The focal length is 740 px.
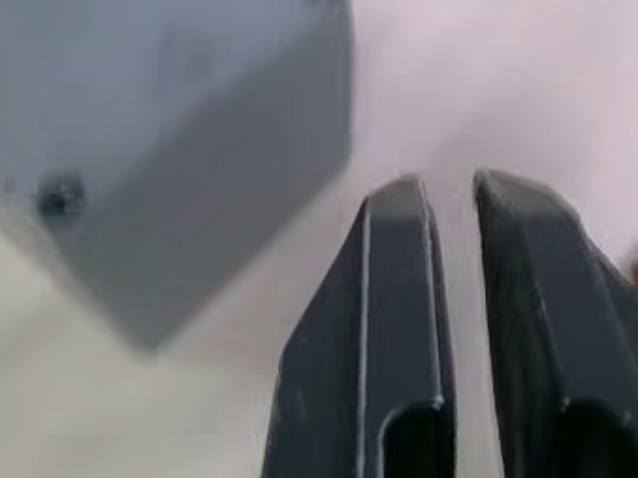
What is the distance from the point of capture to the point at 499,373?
0.08 metres

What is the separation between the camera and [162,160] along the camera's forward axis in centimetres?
12.1

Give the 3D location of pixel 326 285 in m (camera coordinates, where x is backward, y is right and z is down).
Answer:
(-0.078, 0.001, 0.005)

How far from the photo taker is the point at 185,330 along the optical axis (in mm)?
166

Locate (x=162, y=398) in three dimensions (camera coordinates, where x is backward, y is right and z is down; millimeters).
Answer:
(-161, -32, 32)

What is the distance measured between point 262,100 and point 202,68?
13 millimetres

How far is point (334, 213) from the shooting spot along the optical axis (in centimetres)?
17.7

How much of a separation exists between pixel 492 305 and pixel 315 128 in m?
0.08

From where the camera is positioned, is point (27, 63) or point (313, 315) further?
point (27, 63)

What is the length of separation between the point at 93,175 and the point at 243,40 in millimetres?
35

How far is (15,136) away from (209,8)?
4.0cm

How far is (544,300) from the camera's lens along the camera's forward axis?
6.7 centimetres

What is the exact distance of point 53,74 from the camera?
0.13 metres

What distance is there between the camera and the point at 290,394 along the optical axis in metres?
0.07

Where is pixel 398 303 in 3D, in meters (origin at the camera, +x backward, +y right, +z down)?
(-0.069, 0.007, 0.006)

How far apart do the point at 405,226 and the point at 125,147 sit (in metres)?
0.06

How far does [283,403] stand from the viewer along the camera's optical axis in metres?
0.07

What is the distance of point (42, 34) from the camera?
13.2 centimetres
